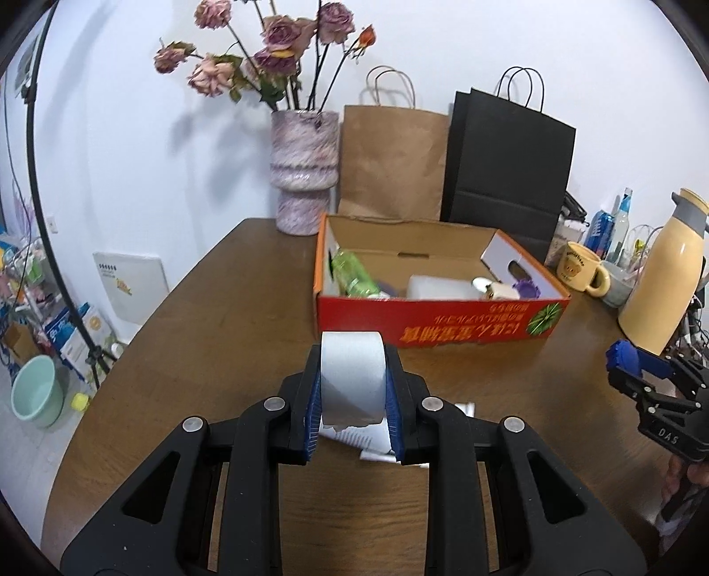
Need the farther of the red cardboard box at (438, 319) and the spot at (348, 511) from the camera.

The red cardboard box at (438, 319).

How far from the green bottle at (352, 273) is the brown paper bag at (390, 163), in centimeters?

25.8 centimeters.

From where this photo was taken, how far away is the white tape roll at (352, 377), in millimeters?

96 millimeters.

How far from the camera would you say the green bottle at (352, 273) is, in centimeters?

33.4 centimeters.

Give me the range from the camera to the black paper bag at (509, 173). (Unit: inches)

16.3 inches.

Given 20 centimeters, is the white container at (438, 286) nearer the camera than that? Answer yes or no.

No.

